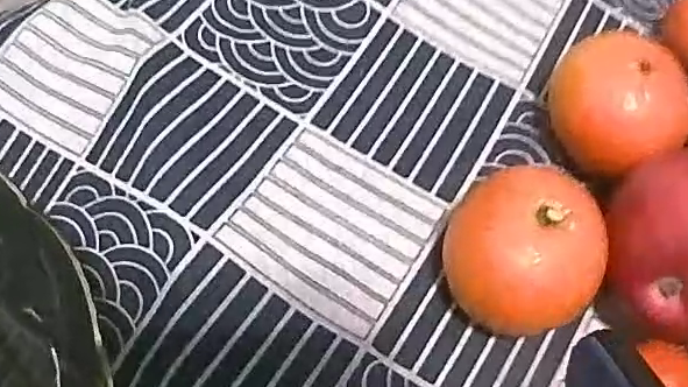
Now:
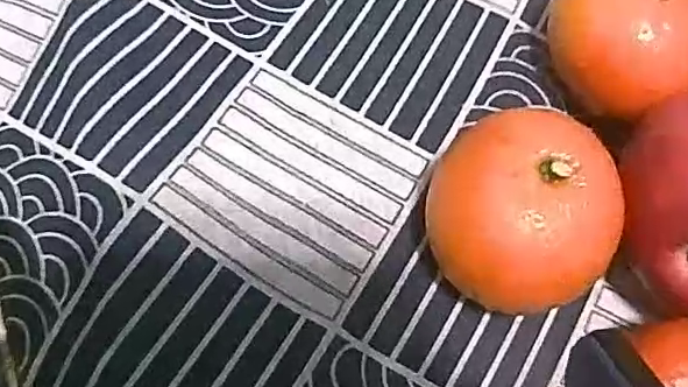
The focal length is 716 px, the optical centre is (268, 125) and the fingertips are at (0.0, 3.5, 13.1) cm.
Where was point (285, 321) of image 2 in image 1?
[324, 339]
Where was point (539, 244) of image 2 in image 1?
[537, 278]
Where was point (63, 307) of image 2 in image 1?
[137, 325]
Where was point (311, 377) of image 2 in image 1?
[345, 386]
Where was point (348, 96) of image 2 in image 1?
[379, 153]
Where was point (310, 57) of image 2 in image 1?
[346, 119]
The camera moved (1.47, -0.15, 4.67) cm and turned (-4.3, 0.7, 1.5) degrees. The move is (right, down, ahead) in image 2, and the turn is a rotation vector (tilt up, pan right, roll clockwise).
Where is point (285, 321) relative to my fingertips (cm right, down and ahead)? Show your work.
Same point in image 1: (324, 339)
Lens distortion: too large to triangulate
Depth ≈ 22.2 cm
Right of the camera = (x - centre x) × depth / focal length = (285 - 268) × 22.2 / 716 = 0.5 cm
Down from the camera = (y - centre y) × depth / focal length = (321 - 125) × 22.2 / 716 = 6.1 cm
From the fingertips = (right, down, depth) - fingertips = (0.5, 6.1, 22.2) - (0.0, 3.5, 13.1) = (0.5, 2.6, 9.1) cm
Would closing now pinch that exact spot? no
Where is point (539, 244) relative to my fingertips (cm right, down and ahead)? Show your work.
Same point in image 1: (537, 278)
Lens distortion: too large to triangulate
Depth ≈ 19.0 cm
Right of the camera ≈ 7.6 cm
Down from the camera ≈ 3.4 cm
From the fingertips = (right, down, depth) - fingertips = (7.6, 3.4, 19.0) - (0.0, 3.5, 13.1) = (7.6, -0.1, 5.9) cm
Would closing now pinch that exact spot? no
